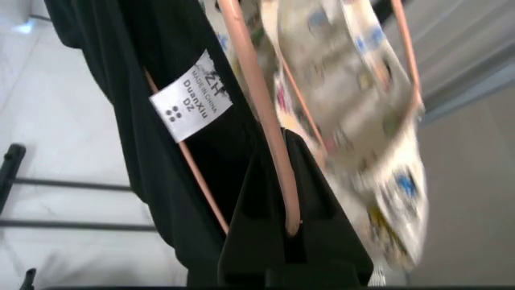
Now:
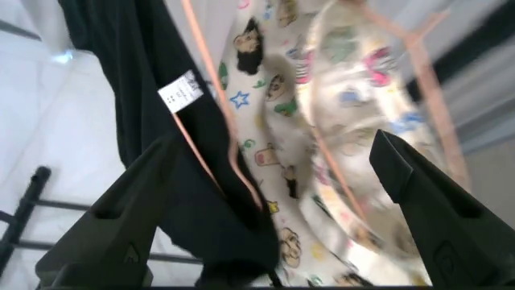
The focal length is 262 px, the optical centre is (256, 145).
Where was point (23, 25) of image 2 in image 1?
out of view
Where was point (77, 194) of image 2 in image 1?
[59, 171]
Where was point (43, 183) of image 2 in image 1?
[18, 161]
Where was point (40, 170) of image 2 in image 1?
[14, 148]
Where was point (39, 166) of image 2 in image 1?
[12, 144]
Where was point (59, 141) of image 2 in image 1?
[31, 117]
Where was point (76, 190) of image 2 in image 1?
[55, 167]
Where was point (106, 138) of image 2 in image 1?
[83, 113]
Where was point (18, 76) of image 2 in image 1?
out of view
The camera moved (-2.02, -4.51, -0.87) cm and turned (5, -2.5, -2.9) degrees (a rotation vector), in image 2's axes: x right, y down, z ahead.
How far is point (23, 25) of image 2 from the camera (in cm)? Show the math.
Match in image 1: out of view, so can't triangulate
Estimated depth: about 119.5 cm
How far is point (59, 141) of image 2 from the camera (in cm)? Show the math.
Match in image 1: (31, 117)
Lens distortion: small
Without the rotation = (31, 117) rotated by (-5, 2.5, 2.9) degrees = (53, 130)
Parallax in y = 130 - 141 = -11 px
Pixels from centre = 130 - 145 = -15 px
Depth = (focal length * move down - pixels from centre * move ahead) / parallax = (262 * (-4.51) - (-15) * (-0.87)) / (-11) = (-1181.62 - 13.05) / (-11) = -1194.67 / (-11) = 108.6 cm
